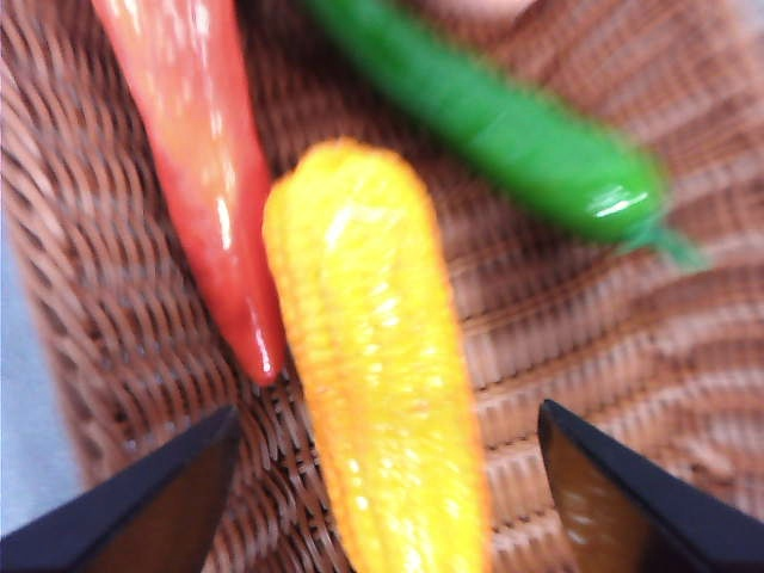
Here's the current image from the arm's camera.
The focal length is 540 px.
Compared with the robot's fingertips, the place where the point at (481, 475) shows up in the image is lower.
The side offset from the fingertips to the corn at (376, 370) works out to 0.5 centimetres left.
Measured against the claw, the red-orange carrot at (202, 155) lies left.
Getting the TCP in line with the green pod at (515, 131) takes 3.7 centimetres right and 5.7 centimetres up.
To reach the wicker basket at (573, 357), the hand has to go right.
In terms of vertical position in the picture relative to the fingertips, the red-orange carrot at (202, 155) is further up.
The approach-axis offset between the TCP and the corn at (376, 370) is 1.7 centimetres.
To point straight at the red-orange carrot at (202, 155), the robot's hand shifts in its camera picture up.
